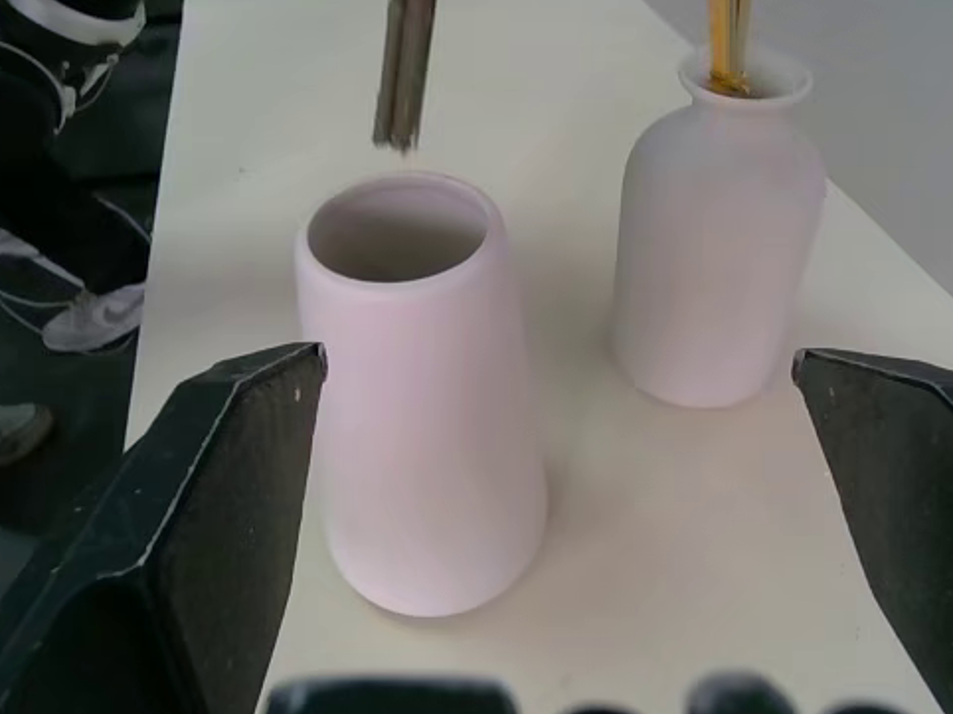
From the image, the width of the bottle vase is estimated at 3.0 inches.
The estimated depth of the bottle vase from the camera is 11.2 inches.
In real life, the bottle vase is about 5.7 inches long.
